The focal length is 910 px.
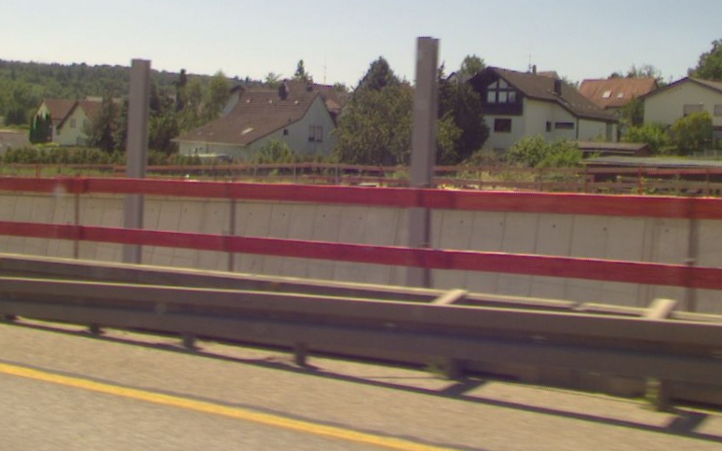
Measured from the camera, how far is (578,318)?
32.2 metres

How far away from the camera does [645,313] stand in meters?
31.1

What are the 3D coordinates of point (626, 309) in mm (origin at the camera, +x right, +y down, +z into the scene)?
(8936, 2669, 31445)

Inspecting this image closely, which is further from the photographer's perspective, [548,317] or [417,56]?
[548,317]

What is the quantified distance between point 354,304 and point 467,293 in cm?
495

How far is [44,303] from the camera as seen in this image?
24.9 ft

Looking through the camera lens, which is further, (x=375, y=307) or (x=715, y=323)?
(x=375, y=307)

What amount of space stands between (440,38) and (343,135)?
59031mm

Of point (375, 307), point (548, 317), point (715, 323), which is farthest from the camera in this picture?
point (375, 307)

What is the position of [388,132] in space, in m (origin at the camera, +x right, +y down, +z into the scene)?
(2.11, -6.94, 70.22)

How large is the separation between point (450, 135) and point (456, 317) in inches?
1593

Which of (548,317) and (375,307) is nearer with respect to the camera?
(548,317)

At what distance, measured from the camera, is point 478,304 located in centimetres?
3429

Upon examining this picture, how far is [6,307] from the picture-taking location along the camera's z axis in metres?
7.83

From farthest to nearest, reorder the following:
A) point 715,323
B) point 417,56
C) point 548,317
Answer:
point 548,317
point 715,323
point 417,56

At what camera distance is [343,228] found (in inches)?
1493

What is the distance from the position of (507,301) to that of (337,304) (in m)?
7.35

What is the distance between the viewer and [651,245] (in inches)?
1231

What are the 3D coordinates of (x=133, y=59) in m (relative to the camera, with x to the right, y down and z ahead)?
(-3.54, -2.49, 13.97)

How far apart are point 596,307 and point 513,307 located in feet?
9.88

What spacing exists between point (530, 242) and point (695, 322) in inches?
244

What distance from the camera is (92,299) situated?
7369 mm

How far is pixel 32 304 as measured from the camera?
25.2 ft
